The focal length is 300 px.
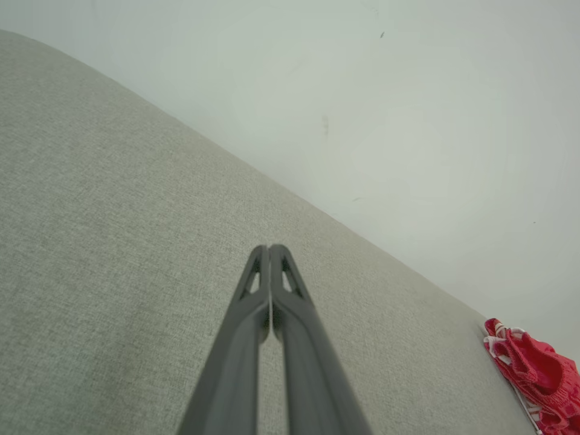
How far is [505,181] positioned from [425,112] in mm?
243

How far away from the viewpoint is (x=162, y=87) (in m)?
0.483

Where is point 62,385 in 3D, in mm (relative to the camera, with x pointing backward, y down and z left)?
(-119, 74, 99)

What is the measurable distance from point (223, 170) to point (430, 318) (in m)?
0.312

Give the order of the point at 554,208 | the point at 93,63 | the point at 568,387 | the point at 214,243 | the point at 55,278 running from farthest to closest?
the point at 554,208, the point at 93,63, the point at 568,387, the point at 214,243, the point at 55,278

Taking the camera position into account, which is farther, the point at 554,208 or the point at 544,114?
the point at 554,208

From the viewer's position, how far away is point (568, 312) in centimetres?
89.1

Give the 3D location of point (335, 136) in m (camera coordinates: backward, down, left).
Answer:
(-0.553, -0.149, -0.081)

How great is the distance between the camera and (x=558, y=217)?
2.247 ft

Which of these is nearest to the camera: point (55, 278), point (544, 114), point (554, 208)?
point (55, 278)

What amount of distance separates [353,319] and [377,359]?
3.6 centimetres

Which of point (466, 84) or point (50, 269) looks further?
point (466, 84)

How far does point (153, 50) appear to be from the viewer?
450 mm

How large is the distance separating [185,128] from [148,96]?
0.196 m

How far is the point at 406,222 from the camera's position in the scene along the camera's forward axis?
677 millimetres

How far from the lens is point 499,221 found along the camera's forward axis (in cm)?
68.4

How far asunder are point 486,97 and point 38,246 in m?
0.645

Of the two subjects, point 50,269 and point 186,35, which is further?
point 186,35

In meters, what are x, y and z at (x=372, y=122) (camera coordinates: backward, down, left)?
(-0.540, -0.171, -0.145)

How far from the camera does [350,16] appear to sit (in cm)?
44.4

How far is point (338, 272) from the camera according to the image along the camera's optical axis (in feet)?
1.014

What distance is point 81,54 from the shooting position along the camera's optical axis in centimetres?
44.5

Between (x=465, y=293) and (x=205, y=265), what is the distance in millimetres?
820
